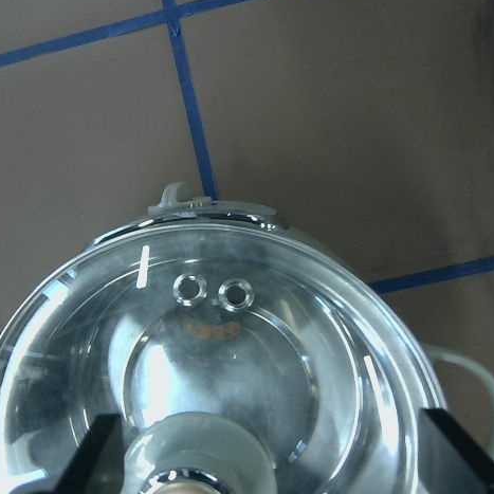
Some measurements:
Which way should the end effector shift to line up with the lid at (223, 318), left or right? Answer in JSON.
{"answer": "left"}
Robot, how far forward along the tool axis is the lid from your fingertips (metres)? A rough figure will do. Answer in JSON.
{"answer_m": 0.14}
